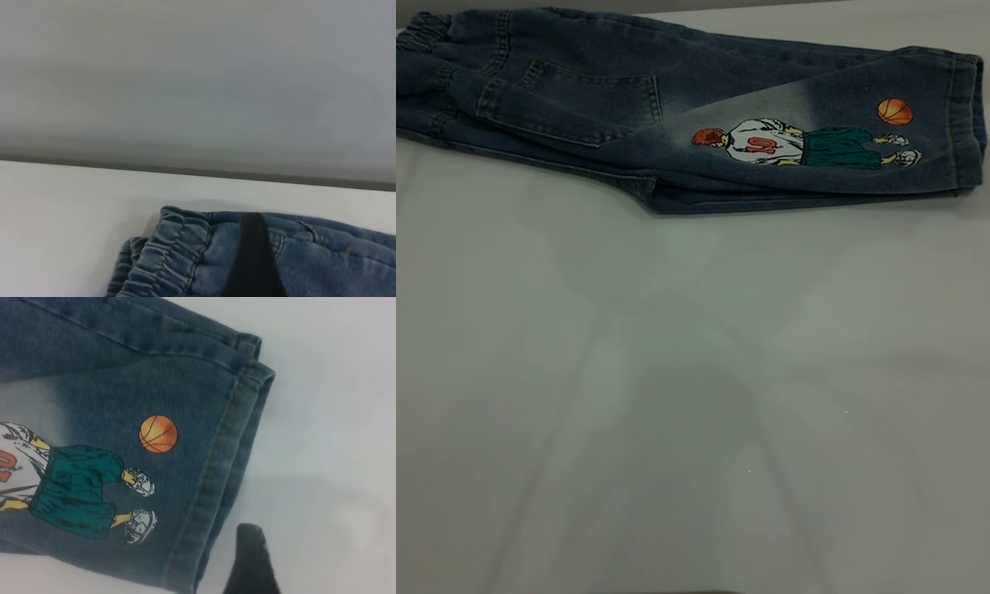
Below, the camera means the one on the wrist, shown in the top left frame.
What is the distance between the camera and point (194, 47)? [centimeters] 35.0 centimeters
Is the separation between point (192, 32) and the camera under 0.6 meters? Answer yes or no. yes
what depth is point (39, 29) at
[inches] 13.0 inches
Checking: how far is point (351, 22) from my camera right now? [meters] 0.326 meters
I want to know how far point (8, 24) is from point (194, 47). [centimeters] 16.0 centimeters
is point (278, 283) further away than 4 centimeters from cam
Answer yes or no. yes
